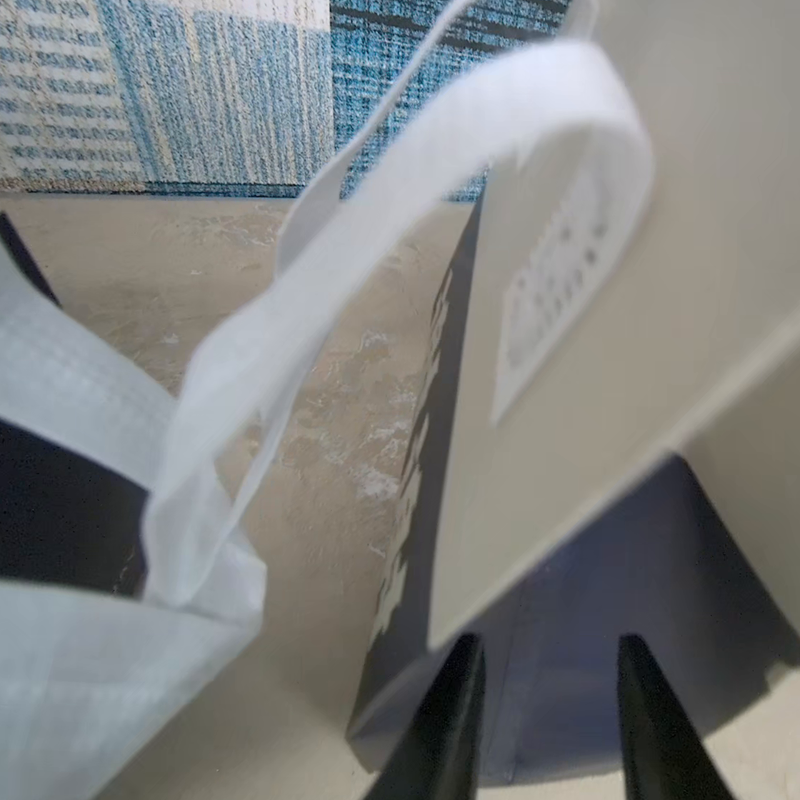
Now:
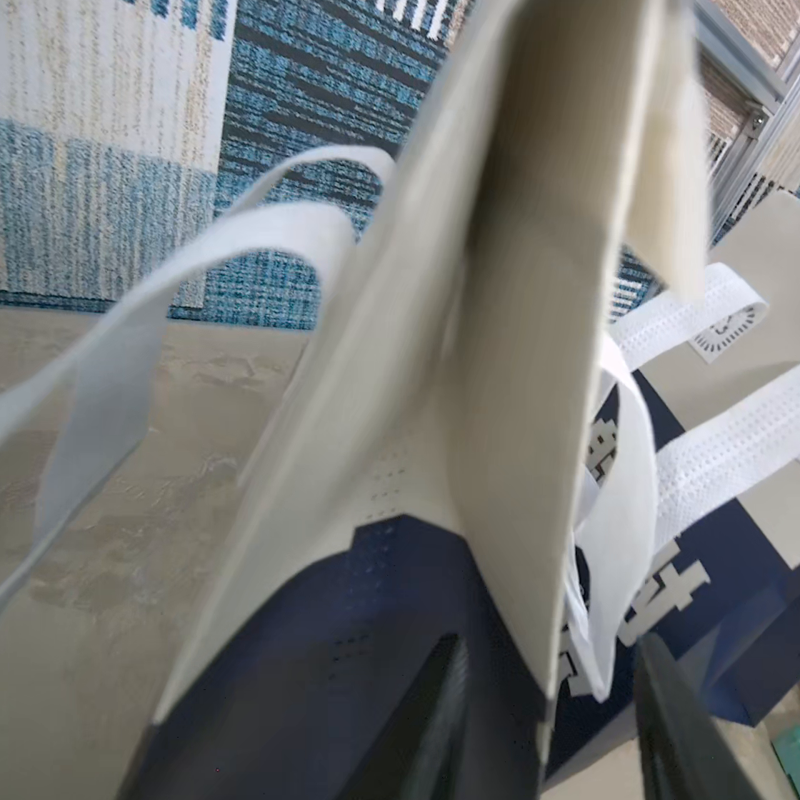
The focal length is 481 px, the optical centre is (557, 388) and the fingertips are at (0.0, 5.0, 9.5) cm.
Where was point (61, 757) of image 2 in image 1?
[295, 581]
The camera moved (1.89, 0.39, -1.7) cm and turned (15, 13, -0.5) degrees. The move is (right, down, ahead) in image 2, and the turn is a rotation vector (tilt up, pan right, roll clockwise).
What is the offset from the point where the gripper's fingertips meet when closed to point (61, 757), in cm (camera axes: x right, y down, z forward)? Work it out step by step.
In image 1: (295, 581)
Lens distortion: small
With the camera's turn undone = (295, 581) rotated by (-15, -13, 0.5) degrees = (56, 806)
Parallax in y = 806 - 757 = 49 px
Pixels from centre = 806 - 388 = 418 px
Depth = (focal length * move down - pixels from centre * move ahead) / parallax = (481 * 0.39 - 418 * (-1.7)) / 49 = (187.59 - (-710.6)) / 49 = 898.19 / 49 = 18.3 cm
Right of the camera ~ -18.9 cm
Down from the camera ~ 13.3 cm
From the fingertips = (right, down, depth) - fingertips = (-18.9, 13.3, 18.3) - (0.0, 5.0, 9.5) = (-18.9, 8.3, 8.8) cm
Would the fingertips close on that exact spot? no
